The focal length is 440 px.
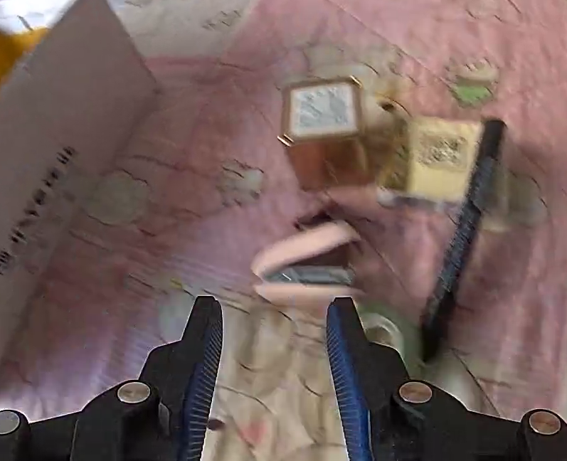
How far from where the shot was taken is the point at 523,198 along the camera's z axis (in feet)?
0.773

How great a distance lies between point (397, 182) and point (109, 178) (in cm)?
22.1

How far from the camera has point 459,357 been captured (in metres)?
0.208

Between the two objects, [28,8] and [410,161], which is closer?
[410,161]

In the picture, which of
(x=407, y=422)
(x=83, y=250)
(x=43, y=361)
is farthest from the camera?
(x=83, y=250)

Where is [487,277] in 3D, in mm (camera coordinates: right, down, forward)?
(112, 27, 222)

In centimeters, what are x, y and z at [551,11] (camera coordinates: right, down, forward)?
(23.8, -18.6, 29.6)

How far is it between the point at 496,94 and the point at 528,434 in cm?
26.9

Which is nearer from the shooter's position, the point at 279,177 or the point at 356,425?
the point at 356,425

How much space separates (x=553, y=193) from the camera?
0.758 ft

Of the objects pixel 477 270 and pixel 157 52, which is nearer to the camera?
pixel 477 270

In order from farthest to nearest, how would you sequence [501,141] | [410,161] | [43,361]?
[43,361] → [410,161] → [501,141]

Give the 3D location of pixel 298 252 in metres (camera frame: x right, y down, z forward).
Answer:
(0.008, 0.012, 0.235)

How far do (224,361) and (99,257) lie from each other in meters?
0.125

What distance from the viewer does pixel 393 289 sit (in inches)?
9.21

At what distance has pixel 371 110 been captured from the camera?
294 mm

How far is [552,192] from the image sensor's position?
232mm

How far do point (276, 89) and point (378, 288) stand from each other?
0.575 ft

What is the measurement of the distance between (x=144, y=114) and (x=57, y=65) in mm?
103

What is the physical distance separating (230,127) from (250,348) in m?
0.165

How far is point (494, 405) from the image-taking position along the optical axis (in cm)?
19.1

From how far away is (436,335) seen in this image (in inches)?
8.07

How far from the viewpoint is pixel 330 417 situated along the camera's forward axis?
21.1cm
